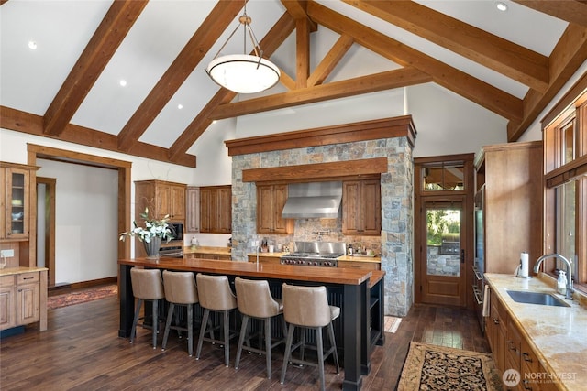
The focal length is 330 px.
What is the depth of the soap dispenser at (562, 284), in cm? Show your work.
Endpoints: (563, 270), (560, 294)
True span ≈ 21.6 cm
Apparent span = √((563 - 560)² + (294 - 270)²) = 24 px
Depth = focal length × true span / apparent span = 330 × 21.6 / 24 = 297.0 cm
